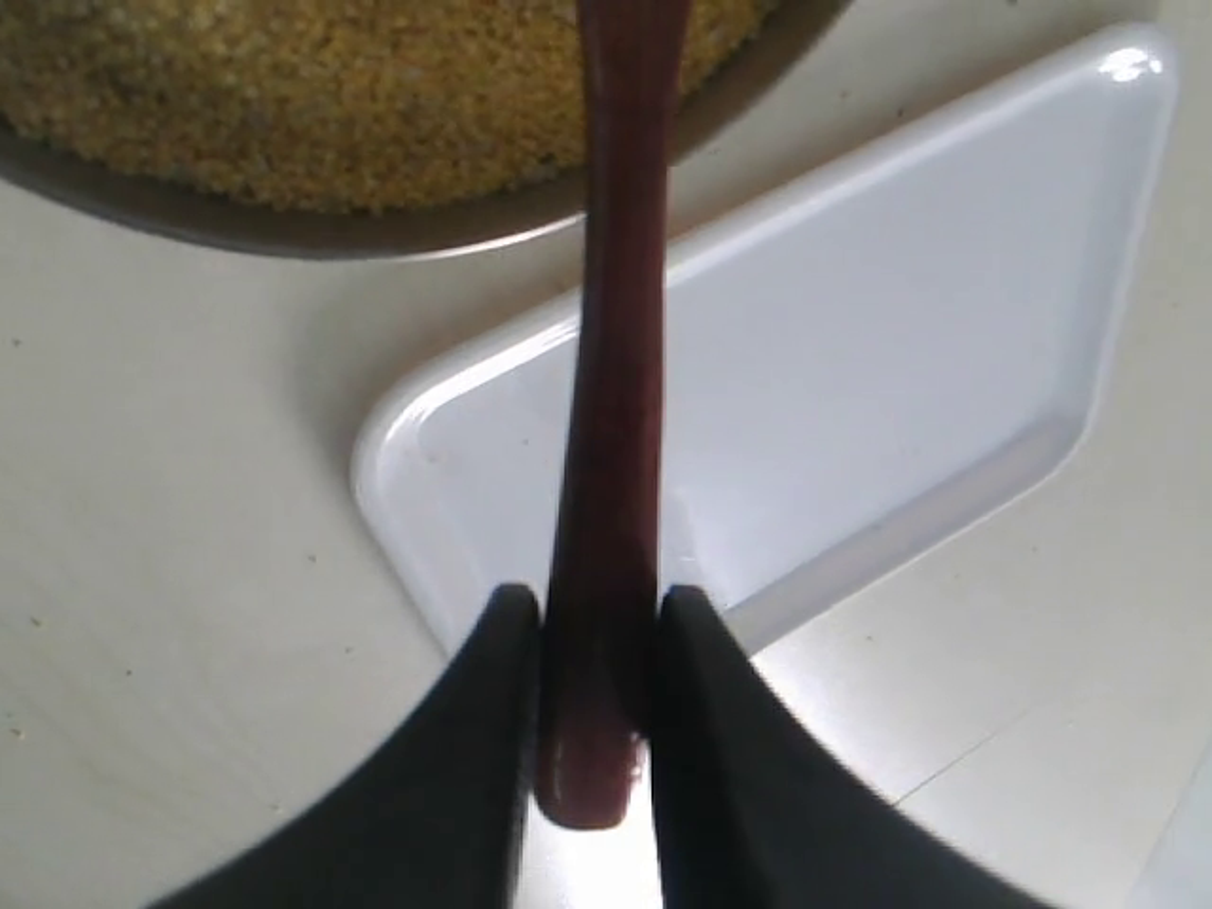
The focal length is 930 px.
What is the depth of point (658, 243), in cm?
11.1
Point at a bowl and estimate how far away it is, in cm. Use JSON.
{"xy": [154, 207], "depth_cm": 11.3}
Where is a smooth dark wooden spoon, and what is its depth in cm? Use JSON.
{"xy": [599, 623], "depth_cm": 10.8}
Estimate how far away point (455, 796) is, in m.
0.07
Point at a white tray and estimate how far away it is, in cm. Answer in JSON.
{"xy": [894, 326], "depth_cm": 30.1}
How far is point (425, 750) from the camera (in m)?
0.08
